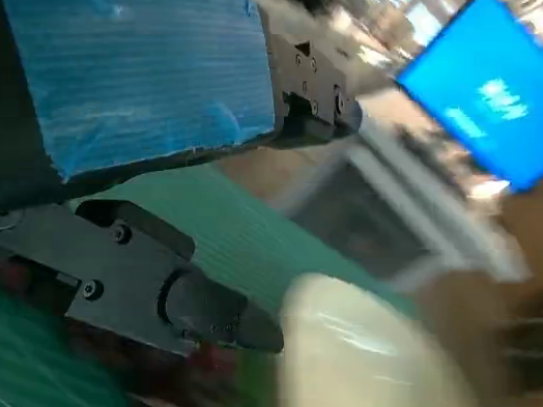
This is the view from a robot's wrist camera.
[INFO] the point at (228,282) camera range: 0.37 m
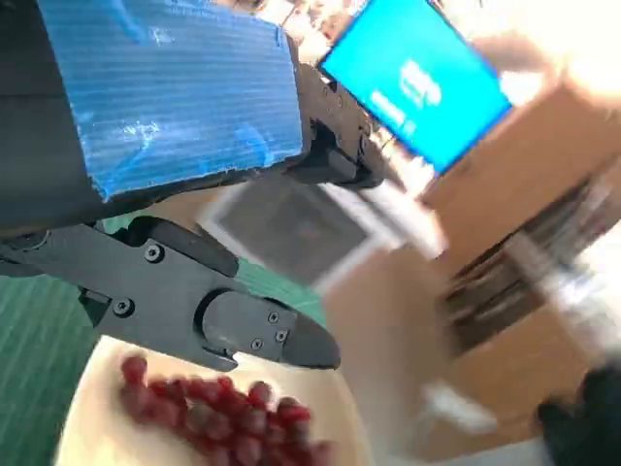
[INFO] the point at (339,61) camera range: 1.21 m
